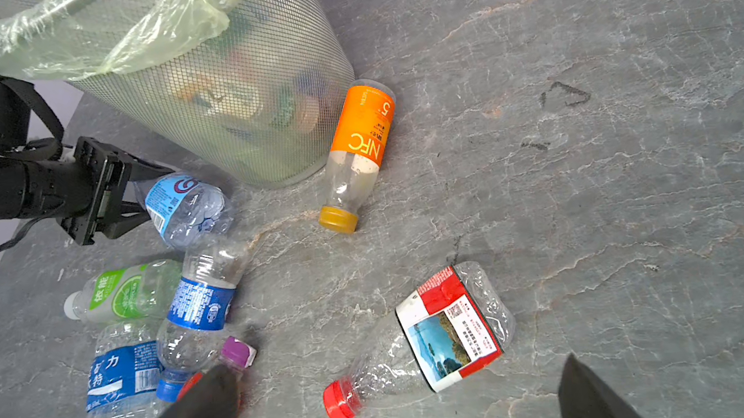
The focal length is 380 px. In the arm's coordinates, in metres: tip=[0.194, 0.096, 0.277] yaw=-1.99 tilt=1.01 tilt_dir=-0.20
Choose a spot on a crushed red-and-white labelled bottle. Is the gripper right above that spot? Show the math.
Crushed red-and-white labelled bottle: pixel (446, 332)
Where the gripper would land: (501, 390)
Error right in the picture ≈ -0.034 m
Error up in the picture ≈ 0.040 m
Picture right, in the arm's axes = (cos(yaw), sin(yaw)) = (cos(-1.99), sin(-1.99)) = (-0.407, -0.913)
Picture up, in the arm's axes = (-sin(yaw), cos(yaw)) = (0.913, -0.407)
Move = error right × picture right + error up × picture up = -0.034 × (-0.407, -0.913) + 0.040 × (0.913, -0.407) = (0.050, 0.015) m
Target = tip + move = (0.194, 0.096) + (0.050, 0.015) = (0.244, 0.111) m
Distance to move = √(0.050² + 0.015²) = 0.052 m
Lined up (within 0.02 m)? 0.052 ≥ 0.02, so no
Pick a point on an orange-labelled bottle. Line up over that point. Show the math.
Orange-labelled bottle: pixel (359, 143)
Where the gripper would land: (501, 390)
Error right in the picture ≈ -0.111 m
Error up in the picture ≈ 0.219 m
Picture right, in the arm's axes = (cos(yaw), sin(yaw)) = (cos(-1.99), sin(-1.99)) = (-0.407, -0.913)
Picture up, in the arm's axes = (-sin(yaw), cos(yaw)) = (0.913, -0.407)
Move = error right × picture right + error up × picture up = -0.111 × (-0.407, -0.913) + 0.219 × (0.913, -0.407) = (0.245, 0.012) m
Target = tip + move = (0.194, 0.096) + (0.245, 0.012) = (0.439, 0.108) m
Distance to move = √(0.245² + 0.012²) = 0.245 m
Already lined up (within 0.02 m)? 0.245 ≥ 0.02, so no
